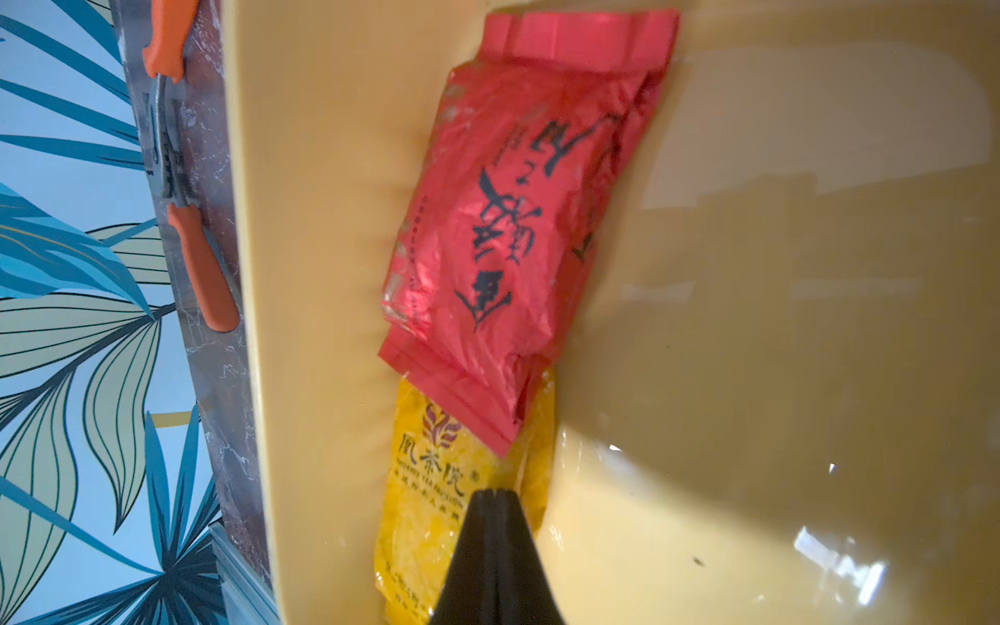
> Please estimate the fingertips' distance from the yellow tea bag at x=427, y=487.
approx 2.5 cm
